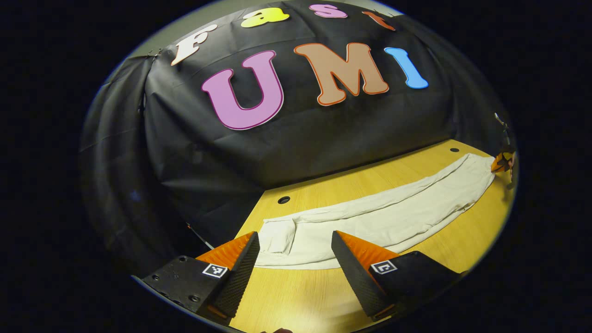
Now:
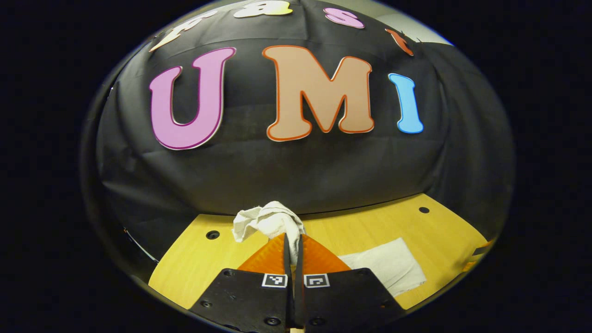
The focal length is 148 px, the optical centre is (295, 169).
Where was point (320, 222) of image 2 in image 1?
[372, 169]
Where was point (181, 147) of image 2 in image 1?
[253, 125]
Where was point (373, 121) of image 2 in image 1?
[387, 84]
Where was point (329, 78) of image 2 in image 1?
[345, 60]
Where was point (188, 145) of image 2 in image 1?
[257, 122]
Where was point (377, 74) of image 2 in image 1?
[375, 50]
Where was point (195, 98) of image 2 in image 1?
[256, 88]
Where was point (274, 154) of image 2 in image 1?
[324, 117]
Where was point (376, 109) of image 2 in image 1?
[385, 75]
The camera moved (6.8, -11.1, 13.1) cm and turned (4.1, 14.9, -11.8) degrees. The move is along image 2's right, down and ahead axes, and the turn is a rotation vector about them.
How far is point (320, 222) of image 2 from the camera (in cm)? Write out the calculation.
Match in image 1: (372, 169)
Lens distortion: too large to triangulate
Depth by eye ~ 47.5 cm
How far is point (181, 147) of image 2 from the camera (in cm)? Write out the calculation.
Match in image 1: (253, 125)
Lens distortion: too large to triangulate
Depth by eye ~ 30.2 cm
